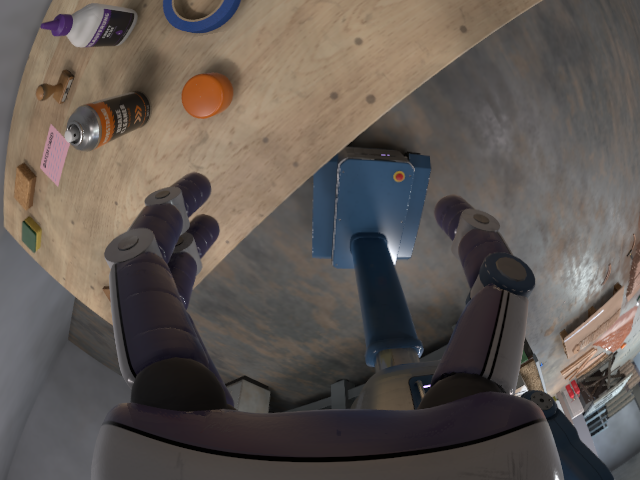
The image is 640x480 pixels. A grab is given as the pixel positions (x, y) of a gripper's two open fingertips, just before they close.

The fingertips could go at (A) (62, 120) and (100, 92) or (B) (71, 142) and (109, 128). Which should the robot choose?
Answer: B

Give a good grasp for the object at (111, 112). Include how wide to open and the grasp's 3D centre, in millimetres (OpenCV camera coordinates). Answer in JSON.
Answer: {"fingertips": [[81, 101], [90, 157]], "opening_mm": 76, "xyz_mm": [-296, -140, 239]}

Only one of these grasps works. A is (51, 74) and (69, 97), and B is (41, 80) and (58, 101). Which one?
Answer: B

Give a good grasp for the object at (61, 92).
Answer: [[49, 72], [52, 106]]

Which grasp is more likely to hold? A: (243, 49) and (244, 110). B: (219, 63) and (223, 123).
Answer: B

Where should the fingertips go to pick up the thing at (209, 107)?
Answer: [[205, 67], [215, 121]]

